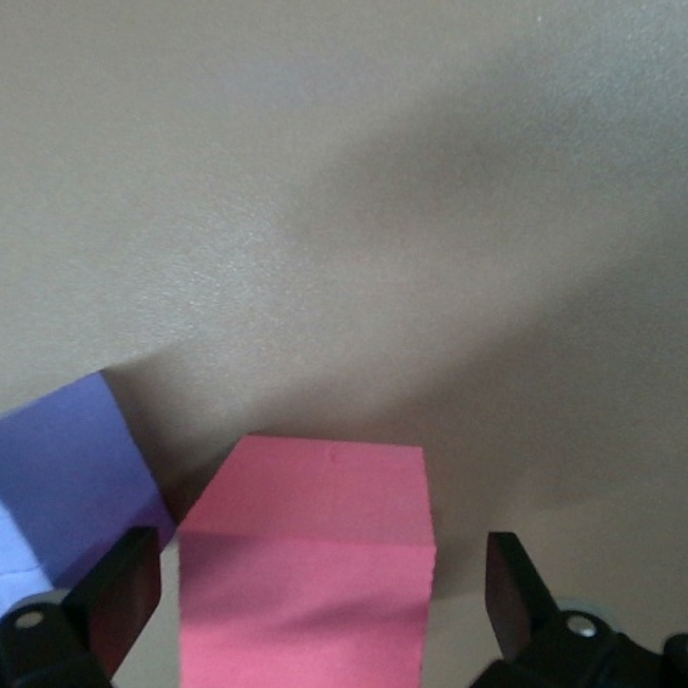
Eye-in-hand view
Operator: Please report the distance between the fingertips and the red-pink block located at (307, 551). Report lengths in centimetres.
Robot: 4.2 cm
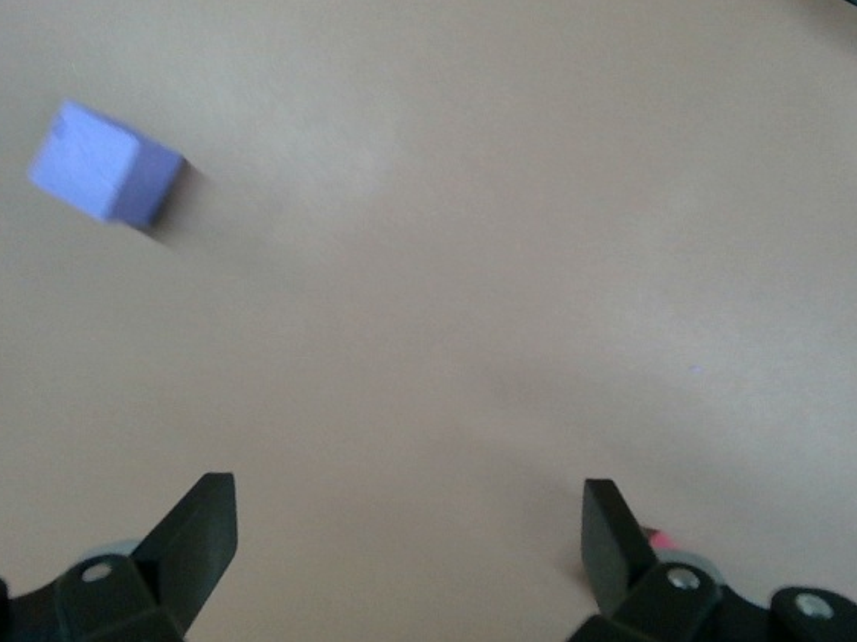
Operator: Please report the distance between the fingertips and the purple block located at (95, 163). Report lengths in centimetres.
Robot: 35.6 cm
